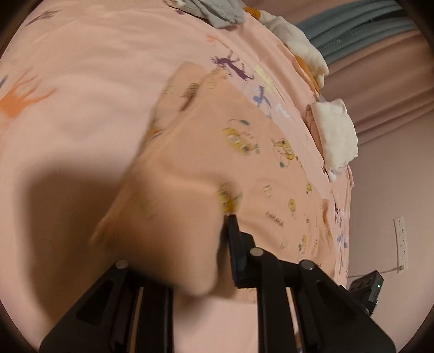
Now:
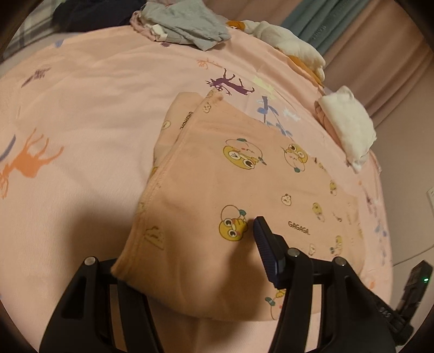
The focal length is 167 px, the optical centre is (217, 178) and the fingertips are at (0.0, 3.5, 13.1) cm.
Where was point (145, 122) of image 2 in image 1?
[145, 82]
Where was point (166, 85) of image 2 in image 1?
[172, 51]
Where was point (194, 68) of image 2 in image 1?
[202, 41]
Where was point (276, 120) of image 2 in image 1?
[268, 111]
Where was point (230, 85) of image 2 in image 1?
[232, 67]
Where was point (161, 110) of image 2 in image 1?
[163, 75]
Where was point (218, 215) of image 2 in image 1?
[209, 192]
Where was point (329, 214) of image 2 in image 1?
[301, 213]
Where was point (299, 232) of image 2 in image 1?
[275, 224]
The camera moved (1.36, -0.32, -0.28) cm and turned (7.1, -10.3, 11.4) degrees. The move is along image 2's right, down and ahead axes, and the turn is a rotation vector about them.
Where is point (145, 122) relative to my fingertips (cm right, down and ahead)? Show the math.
Same point in image 1: (145, 82)
Lens distortion: too large to triangulate
Depth ≈ 13.7 cm
Right of the camera ≈ -6.6 cm
Down from the camera ≈ -5.2 cm
Offset = (right, down, depth) - fingertips = (-6.6, -5.2, 13.7) - (0.0, 3.5, 13.1) = (-6.6, -8.7, 0.6) cm
Is that point where the fingertips would close? no
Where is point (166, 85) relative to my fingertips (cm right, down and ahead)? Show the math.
Same point in image 1: (172, 51)
Lens distortion: too large to triangulate
Depth ≈ 18.3 cm
Right of the camera ≈ -6.5 cm
Down from the camera ≈ -12.0 cm
Offset = (right, down, depth) - fingertips = (-6.5, -12.0, 18.3) - (0.0, 3.5, 13.1) = (-6.5, -15.5, 5.2) cm
Is that point where the fingertips would close? no
